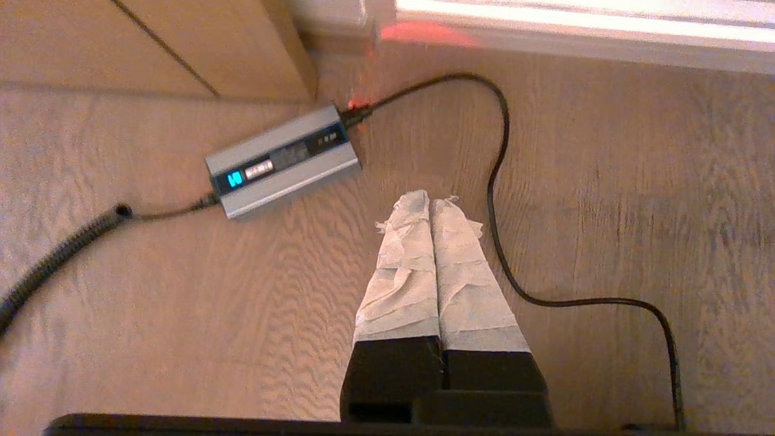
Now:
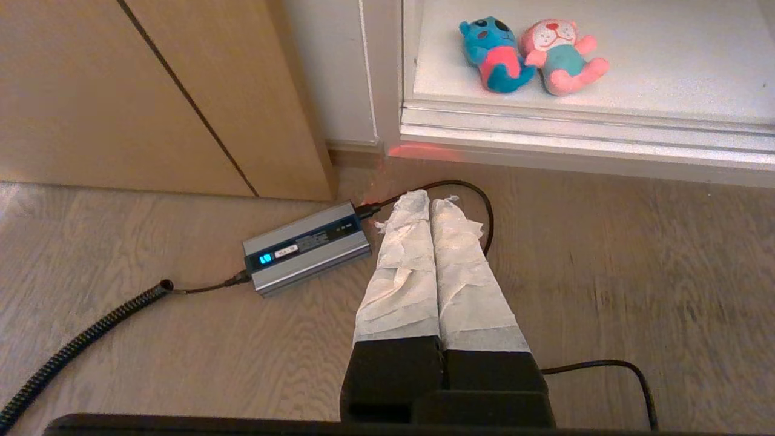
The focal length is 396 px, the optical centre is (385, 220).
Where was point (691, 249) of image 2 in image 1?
[741, 161]
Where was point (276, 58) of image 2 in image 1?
out of view
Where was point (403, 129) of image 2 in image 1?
[399, 3]
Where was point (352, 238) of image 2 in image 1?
[337, 153]
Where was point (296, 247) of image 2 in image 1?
[271, 164]
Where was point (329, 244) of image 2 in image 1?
[310, 160]
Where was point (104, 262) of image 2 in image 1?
[46, 180]
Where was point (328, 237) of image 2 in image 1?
[308, 151]
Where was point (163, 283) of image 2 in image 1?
[119, 209]
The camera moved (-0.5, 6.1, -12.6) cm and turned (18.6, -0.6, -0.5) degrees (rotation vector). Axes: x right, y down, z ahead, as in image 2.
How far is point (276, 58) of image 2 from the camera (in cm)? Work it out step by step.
In image 1: out of view, so can't triangulate
Depth: about 47.4 cm
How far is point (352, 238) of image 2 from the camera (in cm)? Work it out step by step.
In image 1: (337, 153)
Lens distortion: small
Without the rotation = (337, 153) rotated by (-18.6, 0.6, 0.5) degrees = (341, 282)
Shift in y = 282 - 238 = 44 px
Pixels from centre = 282 - 220 = 62 px
Depth = (focal length * move down - pixels from centre * move ahead) / shift = (396 * 6.1 - 62 * (-12.6)) / 44 = (2415.6 - (-781.2)) / 44 = 3196.8 / 44 = 72.7 cm
